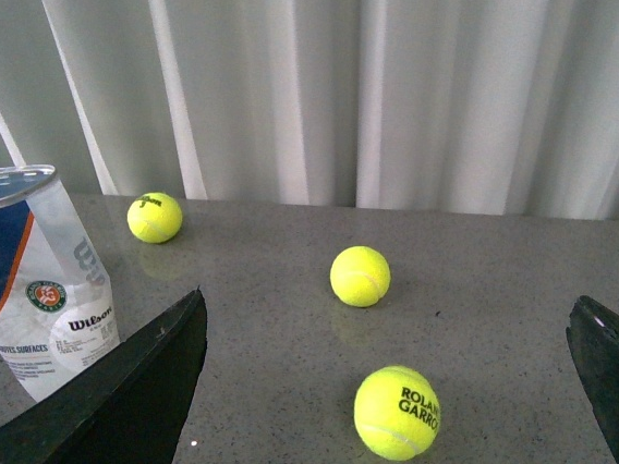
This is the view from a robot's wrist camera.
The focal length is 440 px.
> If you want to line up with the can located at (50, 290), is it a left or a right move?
left
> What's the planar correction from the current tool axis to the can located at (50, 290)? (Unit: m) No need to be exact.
0.21 m left, 0.13 m down
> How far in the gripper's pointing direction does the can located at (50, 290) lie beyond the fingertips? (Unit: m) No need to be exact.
0.15 m
